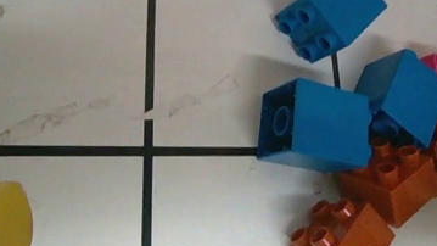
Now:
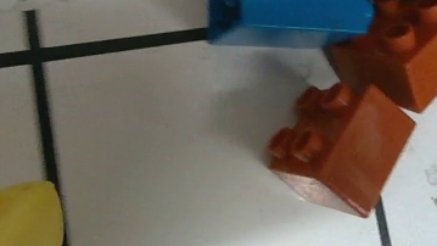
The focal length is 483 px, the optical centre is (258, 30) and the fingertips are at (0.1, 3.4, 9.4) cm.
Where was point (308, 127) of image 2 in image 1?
[322, 227]
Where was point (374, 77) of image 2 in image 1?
[369, 198]
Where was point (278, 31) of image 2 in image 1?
[309, 157]
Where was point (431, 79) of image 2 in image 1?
[407, 205]
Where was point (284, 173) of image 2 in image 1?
out of view
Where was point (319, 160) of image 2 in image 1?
out of view
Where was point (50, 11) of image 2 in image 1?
[160, 122]
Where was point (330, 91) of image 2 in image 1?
[338, 204]
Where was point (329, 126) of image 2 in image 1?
[335, 228]
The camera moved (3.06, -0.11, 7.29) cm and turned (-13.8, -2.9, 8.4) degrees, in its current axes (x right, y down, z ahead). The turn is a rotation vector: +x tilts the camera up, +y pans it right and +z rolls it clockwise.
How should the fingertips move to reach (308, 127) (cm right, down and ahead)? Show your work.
In image 1: (322, 227)
Lens distortion: small
Corrected for the turn = (322, 227) rotated by (13.8, 2.9, -8.4) degrees = (361, 90)
Shift in x = 361 - 308 = 53 px
Pixels from centre = 361 - 258 = 103 px
Depth = (focal length * move right - pixels from centre * move ahead) / shift = (483 * 3.06 - 103 * 7.29) / 53 = (1477.98 - 750.87) / 53 = 727.11 / 53 = 13.7 cm
Right of the camera = (x - centre x) * depth / focal length = (308 - 258) * 13.7 / 483 = 1.4 cm
Down from the camera = (y - centre y) * depth / focal length = (127 - 30) * 13.7 / 483 = 2.8 cm
Offset = (right, down, depth) - fingertips = (1.4, 2.8, 13.7) - (0.1, 3.4, 9.4) = (1.3, -0.6, 4.3) cm
Between the fingers? no
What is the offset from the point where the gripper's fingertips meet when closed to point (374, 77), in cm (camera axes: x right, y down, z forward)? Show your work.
In image 1: (369, 198)
Lens distortion: small
Corrected for the turn = (369, 198) rotated by (13.8, 2.9, -8.4) degrees = (403, 58)
Shift in x = 403 - 374 = 29 px
Pixels from centre = 403 - 258 = 145 px
Depth = (focal length * move right - pixels from centre * move ahead) / shift = (483 * 3.06 - 145 * 7.29) / 29 = (1477.98 - 1057.05) / 29 = 420.93 / 29 = 14.5 cm
Right of the camera = (x - centre x) * depth / focal length = (374 - 258) * 14.5 / 483 = 3.5 cm
Down from the camera = (y - centre y) * depth / focal length = (77 - 30) * 14.5 / 483 = 1.4 cm
Offset = (right, down, depth) - fingertips = (3.5, 1.4, 14.5) - (0.1, 3.4, 9.4) = (3.4, -2.0, 5.1) cm
Between the fingers? no
